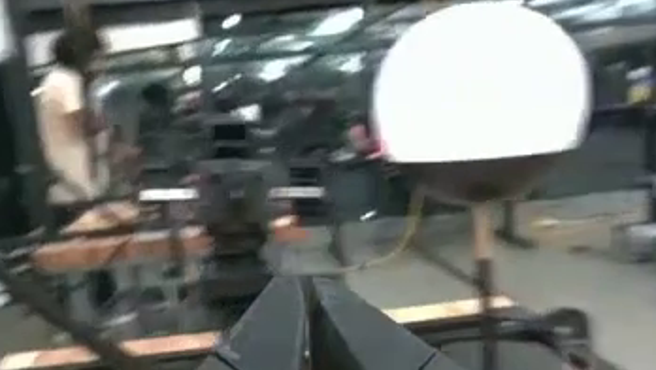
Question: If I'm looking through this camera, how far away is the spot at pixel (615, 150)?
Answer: From the lens, the spot at pixel (615, 150) is about 5.21 m away.

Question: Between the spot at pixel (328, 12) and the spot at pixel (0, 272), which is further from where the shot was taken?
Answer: Ranking the spot at pixel (0, 272) and the spot at pixel (328, 12) by depth, the farther comes out as the spot at pixel (328, 12).

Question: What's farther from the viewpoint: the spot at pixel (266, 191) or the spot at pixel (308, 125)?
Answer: Of the two, the spot at pixel (266, 191) and the spot at pixel (308, 125), the farther is the spot at pixel (308, 125).

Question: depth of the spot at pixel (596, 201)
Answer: Measured from the camera, the spot at pixel (596, 201) is 5.26 m away.

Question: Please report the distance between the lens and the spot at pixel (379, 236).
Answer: From the viewpoint of this photo, the spot at pixel (379, 236) is 5.22 m away.

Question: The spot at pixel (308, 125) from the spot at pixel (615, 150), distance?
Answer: The distance of the spot at pixel (308, 125) from the spot at pixel (615, 150) is about 2.47 m.

